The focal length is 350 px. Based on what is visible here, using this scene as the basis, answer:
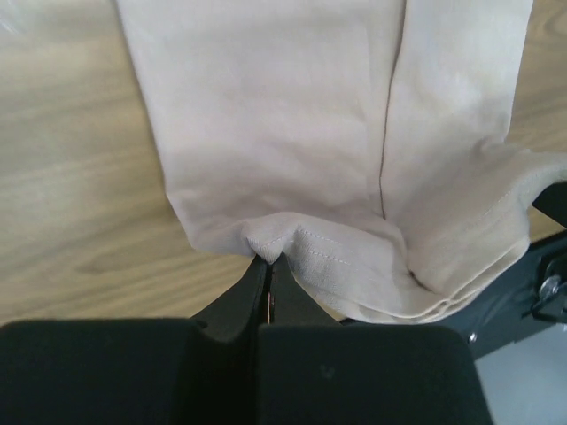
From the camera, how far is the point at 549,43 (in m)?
0.235

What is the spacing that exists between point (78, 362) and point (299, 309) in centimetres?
6.0

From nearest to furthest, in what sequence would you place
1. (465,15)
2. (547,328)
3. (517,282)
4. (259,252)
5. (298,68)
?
1. (259,252)
2. (298,68)
3. (465,15)
4. (517,282)
5. (547,328)

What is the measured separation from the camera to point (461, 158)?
0.773 ft

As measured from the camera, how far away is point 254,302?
9.0cm

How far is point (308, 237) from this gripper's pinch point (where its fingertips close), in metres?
0.019

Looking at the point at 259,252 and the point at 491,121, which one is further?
the point at 491,121

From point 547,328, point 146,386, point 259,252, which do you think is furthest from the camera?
point 547,328

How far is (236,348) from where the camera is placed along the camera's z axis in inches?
1.85

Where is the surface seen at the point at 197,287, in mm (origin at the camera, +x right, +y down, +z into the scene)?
(-56, 44, 217)

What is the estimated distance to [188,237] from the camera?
0.196m

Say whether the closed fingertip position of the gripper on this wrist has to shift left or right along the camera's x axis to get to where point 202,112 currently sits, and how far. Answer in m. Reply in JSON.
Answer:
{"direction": "left", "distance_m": 0.035}

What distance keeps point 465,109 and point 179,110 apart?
181mm

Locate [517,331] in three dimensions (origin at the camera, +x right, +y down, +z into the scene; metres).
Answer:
(0.260, 0.129, 0.384)

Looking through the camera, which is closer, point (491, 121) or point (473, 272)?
point (473, 272)

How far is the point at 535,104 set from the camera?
0.254 meters

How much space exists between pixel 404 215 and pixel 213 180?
13.0 centimetres

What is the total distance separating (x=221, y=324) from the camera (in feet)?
0.248

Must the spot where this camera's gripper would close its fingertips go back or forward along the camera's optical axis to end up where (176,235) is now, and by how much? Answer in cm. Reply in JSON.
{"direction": "forward", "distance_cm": 4.9}

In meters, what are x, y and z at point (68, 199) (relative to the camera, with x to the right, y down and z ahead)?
(-0.107, -0.008, 0.170)

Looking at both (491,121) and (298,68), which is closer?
(298,68)

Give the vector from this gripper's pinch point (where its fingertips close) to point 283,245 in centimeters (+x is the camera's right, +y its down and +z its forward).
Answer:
(0.5, -0.7, -0.5)

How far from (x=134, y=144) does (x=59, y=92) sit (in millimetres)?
37

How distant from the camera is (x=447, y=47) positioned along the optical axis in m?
0.205

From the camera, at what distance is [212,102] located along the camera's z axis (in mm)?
173

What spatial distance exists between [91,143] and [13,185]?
4.0 cm

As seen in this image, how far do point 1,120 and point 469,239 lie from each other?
235 millimetres
